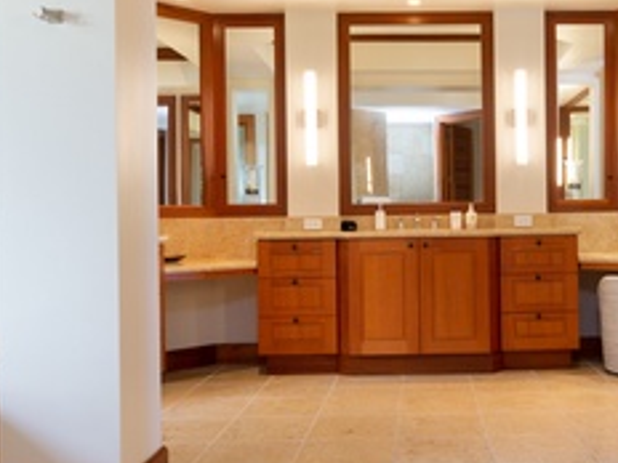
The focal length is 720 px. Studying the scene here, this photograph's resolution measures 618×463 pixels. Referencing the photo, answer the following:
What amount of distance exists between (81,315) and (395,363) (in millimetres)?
2482

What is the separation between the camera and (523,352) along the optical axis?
14.7 feet

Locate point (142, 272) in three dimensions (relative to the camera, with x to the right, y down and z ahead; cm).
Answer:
(-56, 14, 271)

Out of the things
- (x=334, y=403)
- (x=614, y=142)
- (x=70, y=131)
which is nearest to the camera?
(x=70, y=131)

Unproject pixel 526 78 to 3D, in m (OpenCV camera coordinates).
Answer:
(1.54, -1.08, 4.83)

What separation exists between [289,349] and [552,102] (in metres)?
2.48

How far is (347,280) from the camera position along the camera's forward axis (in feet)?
15.1

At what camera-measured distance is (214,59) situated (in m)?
5.23

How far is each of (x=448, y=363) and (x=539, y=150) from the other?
5.32 ft

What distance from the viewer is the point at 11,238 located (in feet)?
8.38

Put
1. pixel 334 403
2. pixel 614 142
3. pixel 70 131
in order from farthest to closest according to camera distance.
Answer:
pixel 614 142 → pixel 334 403 → pixel 70 131

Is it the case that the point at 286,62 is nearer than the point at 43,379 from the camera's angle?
No

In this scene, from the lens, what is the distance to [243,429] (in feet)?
11.7

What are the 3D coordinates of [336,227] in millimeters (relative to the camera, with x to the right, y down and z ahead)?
(230, -31, 5091)

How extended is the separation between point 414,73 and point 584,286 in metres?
1.95

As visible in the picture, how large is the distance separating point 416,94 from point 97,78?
2.99 metres

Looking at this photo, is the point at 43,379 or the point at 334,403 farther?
the point at 334,403

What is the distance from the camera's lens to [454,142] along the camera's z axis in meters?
5.01

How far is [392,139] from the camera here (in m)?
5.07

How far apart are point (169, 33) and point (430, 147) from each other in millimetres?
1975

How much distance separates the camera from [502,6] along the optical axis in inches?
189

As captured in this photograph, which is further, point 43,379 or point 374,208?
point 374,208

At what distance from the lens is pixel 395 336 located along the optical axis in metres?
4.52
